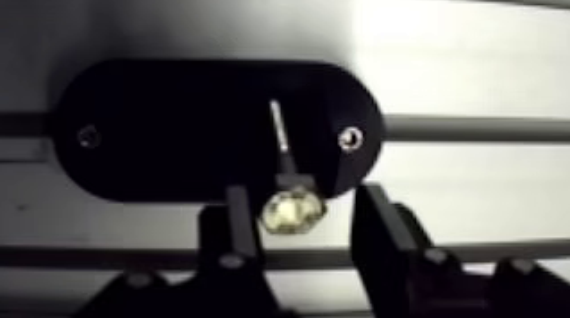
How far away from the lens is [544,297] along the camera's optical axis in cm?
13.0

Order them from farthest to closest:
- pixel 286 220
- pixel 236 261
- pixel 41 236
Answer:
pixel 41 236 → pixel 286 220 → pixel 236 261

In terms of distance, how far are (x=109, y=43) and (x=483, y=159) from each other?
0.135m

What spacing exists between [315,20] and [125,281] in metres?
0.114

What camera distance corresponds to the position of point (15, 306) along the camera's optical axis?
23.4 centimetres

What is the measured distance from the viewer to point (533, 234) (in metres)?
0.257

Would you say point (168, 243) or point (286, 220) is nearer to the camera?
point (286, 220)

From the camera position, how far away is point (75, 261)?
0.765 ft

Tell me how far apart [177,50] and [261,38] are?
0.026 meters

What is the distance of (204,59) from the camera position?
0.209 meters

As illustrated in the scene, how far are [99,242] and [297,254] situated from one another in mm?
70

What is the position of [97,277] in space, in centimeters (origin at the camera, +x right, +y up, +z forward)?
(-6.6, -4.2, 23.4)

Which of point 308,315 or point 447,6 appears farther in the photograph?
point 308,315

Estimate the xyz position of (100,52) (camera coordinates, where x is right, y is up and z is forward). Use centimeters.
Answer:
(-5.6, 3.3, 20.3)

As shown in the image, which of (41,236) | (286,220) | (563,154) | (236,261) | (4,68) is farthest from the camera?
(563,154)

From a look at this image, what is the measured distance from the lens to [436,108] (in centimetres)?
22.9

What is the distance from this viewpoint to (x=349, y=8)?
211mm

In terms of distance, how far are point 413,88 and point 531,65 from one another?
0.046 metres

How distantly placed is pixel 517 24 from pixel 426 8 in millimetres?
35

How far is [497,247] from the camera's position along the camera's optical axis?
0.258m

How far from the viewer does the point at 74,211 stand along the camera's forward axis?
222mm

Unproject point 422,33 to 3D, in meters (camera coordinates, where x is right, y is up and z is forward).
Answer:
(0.045, 0.041, 0.219)
